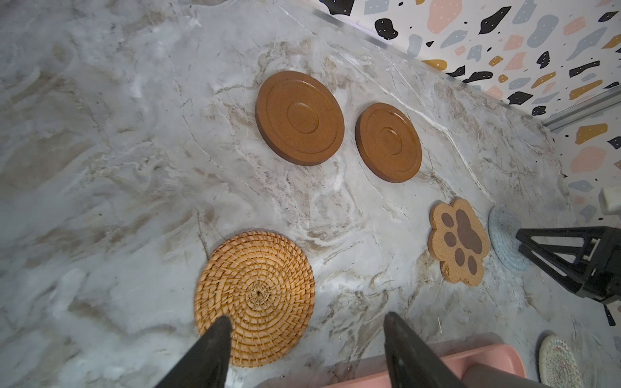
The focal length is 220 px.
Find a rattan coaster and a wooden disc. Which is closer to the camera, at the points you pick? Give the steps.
Rattan coaster: at (255, 286), depth ≈ 19.4 cm
Wooden disc: at (300, 124), depth ≈ 25.2 cm
Compare the depths: 19.4 < 25.2
Closer to the camera: rattan coaster
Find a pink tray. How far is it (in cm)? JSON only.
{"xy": [499, 356], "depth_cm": 29.1}
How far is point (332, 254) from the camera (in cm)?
23.5
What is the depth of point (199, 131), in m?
0.212
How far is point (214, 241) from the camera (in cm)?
19.5
